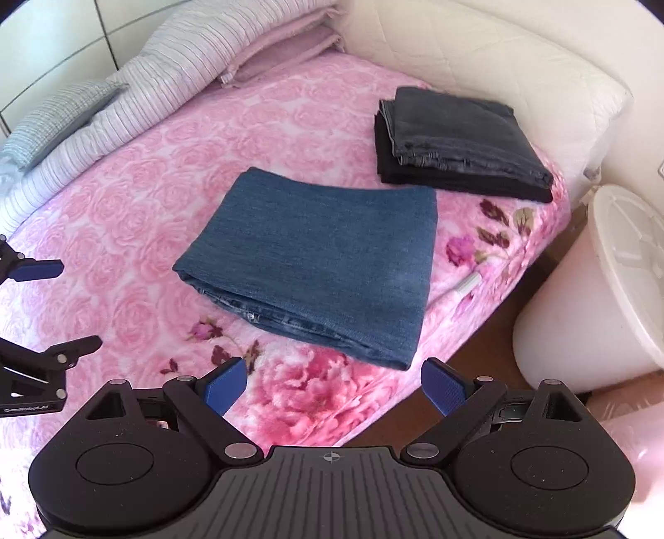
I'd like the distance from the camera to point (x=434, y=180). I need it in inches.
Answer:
Around 18.5 inches.
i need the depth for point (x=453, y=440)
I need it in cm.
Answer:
I'd estimate 6.0 centimetres.
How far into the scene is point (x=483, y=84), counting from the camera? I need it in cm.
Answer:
Depth: 59.5 centimetres.
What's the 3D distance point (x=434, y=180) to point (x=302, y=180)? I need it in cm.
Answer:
It comes to 21.5 centimetres.
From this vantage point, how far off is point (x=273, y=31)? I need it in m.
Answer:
Depth: 0.591 metres.
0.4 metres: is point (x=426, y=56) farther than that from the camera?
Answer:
yep
